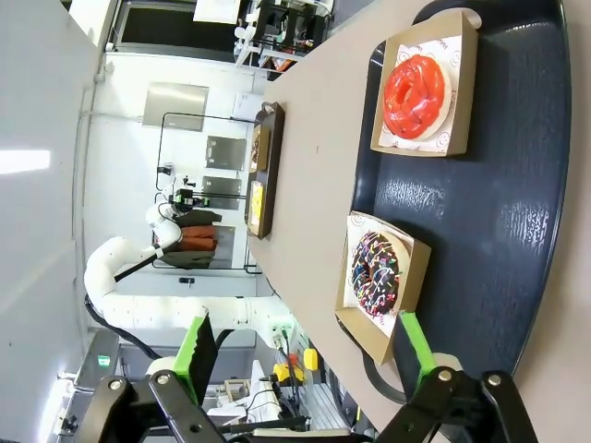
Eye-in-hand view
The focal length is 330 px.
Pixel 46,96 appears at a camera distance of two hundred twenty-six centimetres.
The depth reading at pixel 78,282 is three hundred fifty-one centimetres.
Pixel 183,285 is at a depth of four hundred twenty-eight centimetres.
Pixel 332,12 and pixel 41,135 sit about two hundred eighty-nine centimetres from each other.
